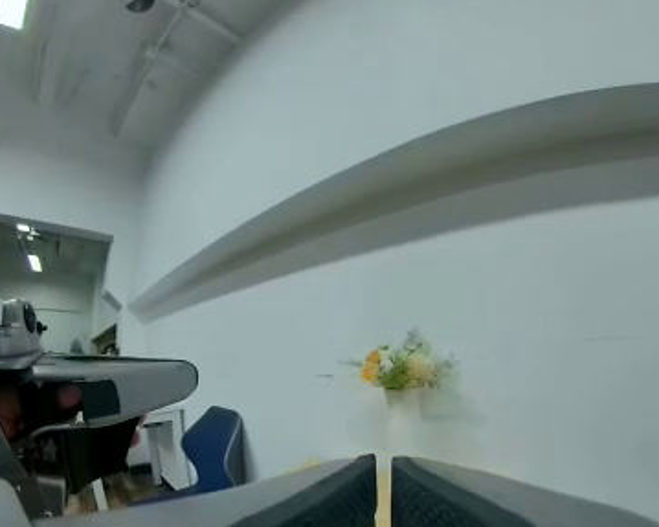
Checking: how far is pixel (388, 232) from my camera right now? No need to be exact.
Estimated at 76 centimeters.
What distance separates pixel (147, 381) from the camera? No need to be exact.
Maybe 14 centimeters.
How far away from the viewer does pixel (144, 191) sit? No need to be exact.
Roughly 269 centimeters from the viewpoint.
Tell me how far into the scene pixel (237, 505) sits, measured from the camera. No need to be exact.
Somewhere near 6 centimeters.
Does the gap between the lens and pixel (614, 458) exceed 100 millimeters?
Yep.
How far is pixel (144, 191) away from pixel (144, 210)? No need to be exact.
roughly 39 centimeters
